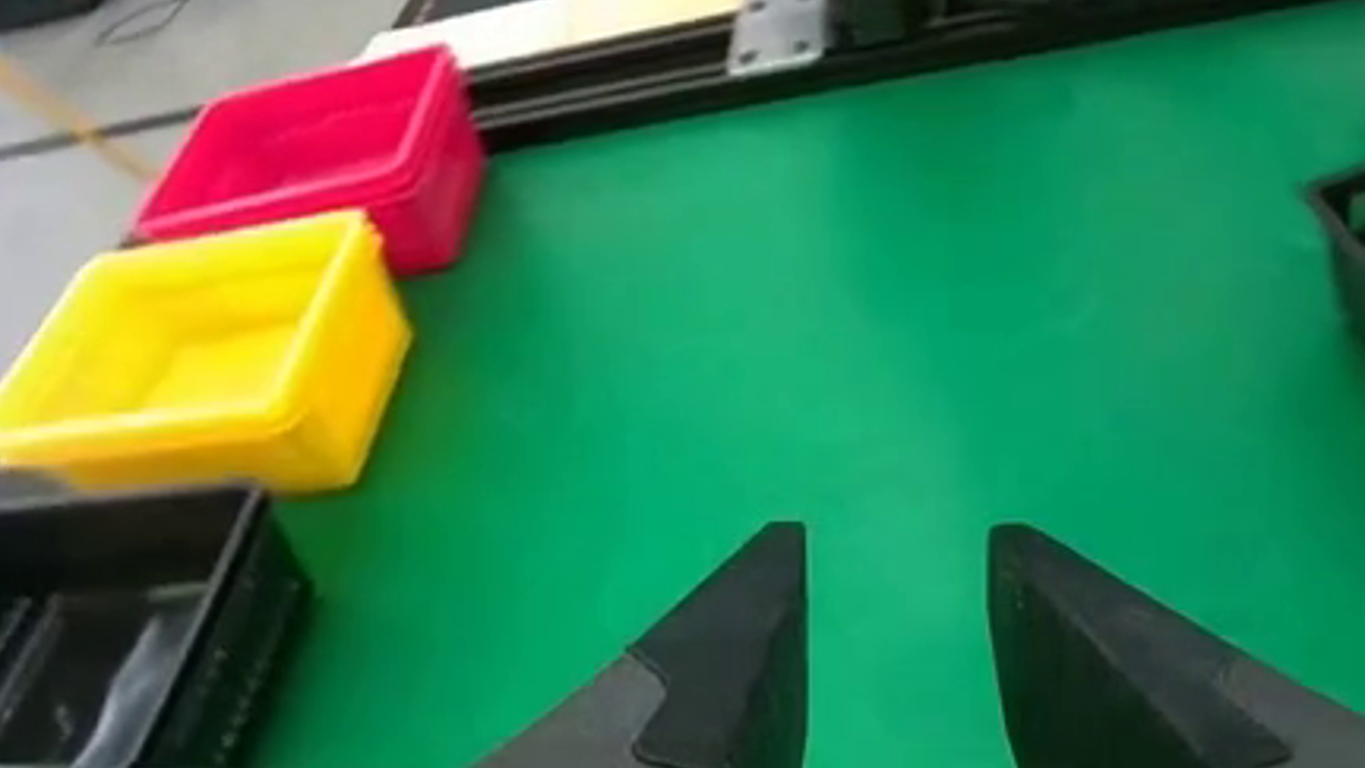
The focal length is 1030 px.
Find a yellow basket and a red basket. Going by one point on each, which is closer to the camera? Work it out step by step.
Yellow basket: pixel (210, 361), depth ≈ 50.6 cm
Red basket: pixel (349, 137), depth ≈ 57.4 cm
Depths: 50.6 < 57.4
Closer to the camera: yellow basket
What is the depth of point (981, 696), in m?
0.32
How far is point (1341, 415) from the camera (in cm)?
35.0
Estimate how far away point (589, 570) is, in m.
0.39
